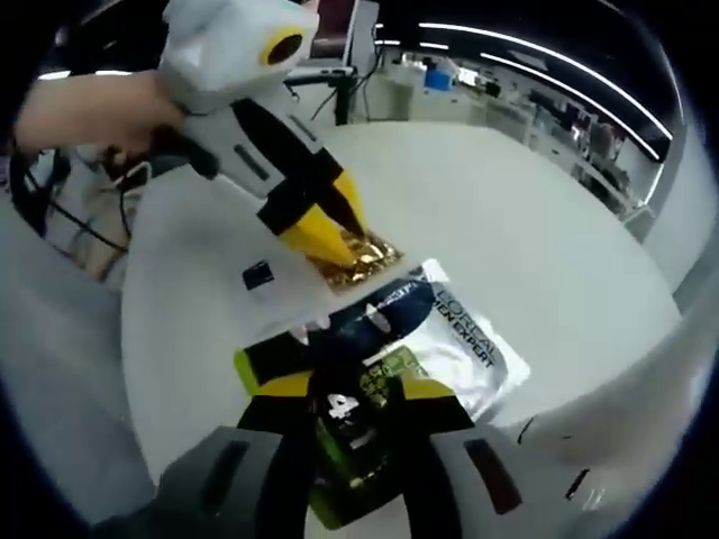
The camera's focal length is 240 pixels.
From the lens, point [336, 417] is about 108 mm away.
Seen from the camera, point [499, 151] lies at a depth of 499 mm.
The distance of point [400, 201] from point [528, 245] is about 163 mm.
In this image, the depth of point [455, 204] is roughly 261 mm.
Measured from the camera, point [524, 201] sits behind point [271, 376] by 184 mm.
Between point [455, 204] and point [336, 417], the distance is 254 mm.
distance from point [499, 151] to point [271, 376] is roughly 695 mm
